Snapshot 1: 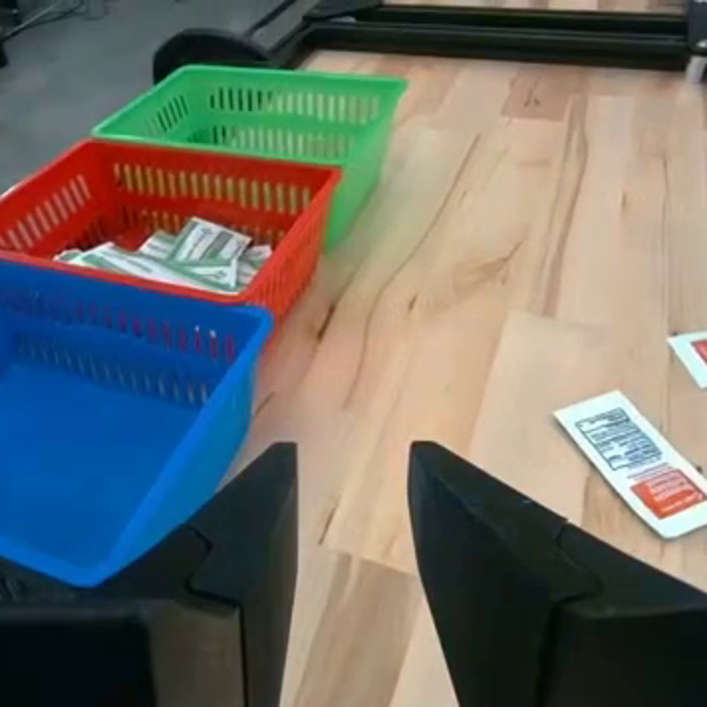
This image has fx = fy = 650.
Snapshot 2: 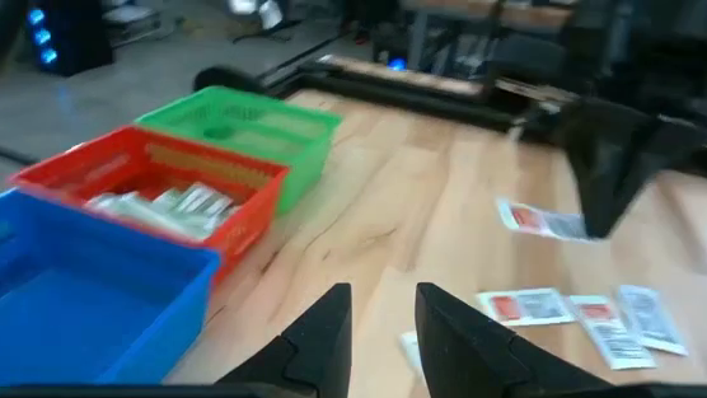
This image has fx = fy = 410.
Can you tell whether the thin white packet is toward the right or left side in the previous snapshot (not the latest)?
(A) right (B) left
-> (A)
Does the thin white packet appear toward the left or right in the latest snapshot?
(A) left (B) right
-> (B)
